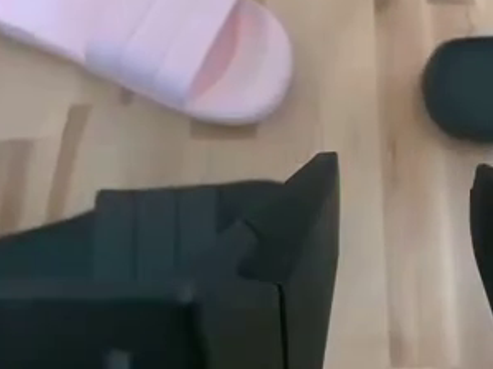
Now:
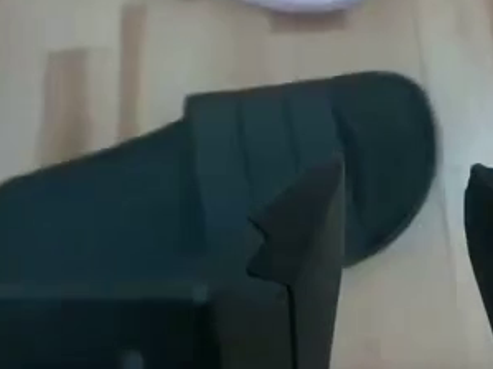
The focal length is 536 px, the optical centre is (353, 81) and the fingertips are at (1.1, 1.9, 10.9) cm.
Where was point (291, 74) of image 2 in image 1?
[200, 177]
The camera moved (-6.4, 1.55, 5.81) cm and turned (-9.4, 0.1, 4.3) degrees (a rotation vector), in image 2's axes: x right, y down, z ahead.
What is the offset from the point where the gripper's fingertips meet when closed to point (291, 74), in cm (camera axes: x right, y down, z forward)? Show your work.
Match in image 1: (200, 177)
Lens distortion: small
Corrected for the turn = (200, 177) rotated by (9.4, -0.1, -4.3) degrees = (206, 99)
Parallax in x = 206 − 291 = -85 px
Pixels from centre = 206 − 353 = -147 px
Depth = (focal length × move right − pixels from centre × move ahead) ÷ parallax = (536 × (-6.4) − (-147) × 5.81) ÷ (-85) = (-3430.4 − (-854.07)) ÷ (-85) = -2576.33 ÷ (-85) = 30.3 cm
Right of the camera = (x − centre x) × depth ÷ focal length = (291 − 353) × 30.3 ÷ 536 = -3.5 cm
Down from the camera = (y − centre y) × depth ÷ focal length = (74 − 81) × 30.3 ÷ 536 = -0.4 cm
Offset = (right, down, depth) − fingertips = (-3.5, -0.4, 30.3) − (1.1, 1.9, 10.9) = (-4.6, -2.3, 19.4) cm
If I closed now, would that point be between the fingertips? no
